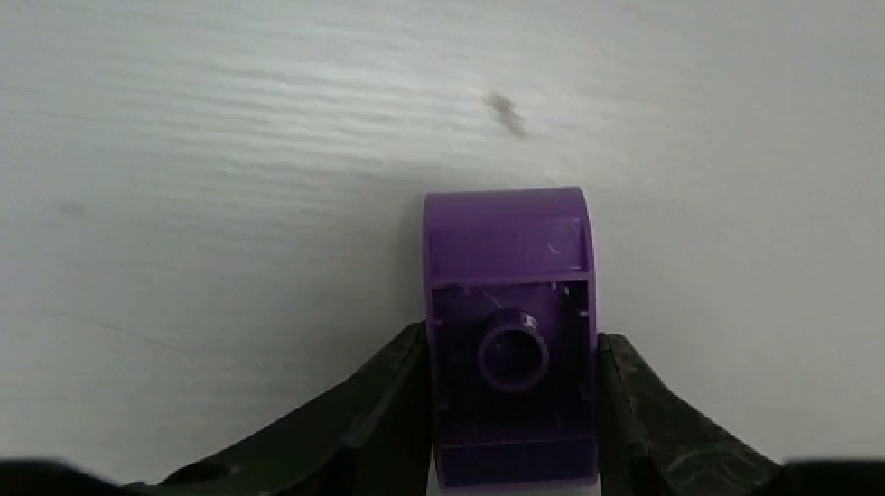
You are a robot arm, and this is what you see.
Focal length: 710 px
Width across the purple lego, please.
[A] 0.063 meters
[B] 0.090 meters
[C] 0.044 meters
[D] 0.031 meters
D
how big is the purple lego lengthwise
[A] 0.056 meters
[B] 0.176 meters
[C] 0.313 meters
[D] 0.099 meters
A
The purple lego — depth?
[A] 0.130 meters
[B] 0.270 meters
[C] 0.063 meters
A
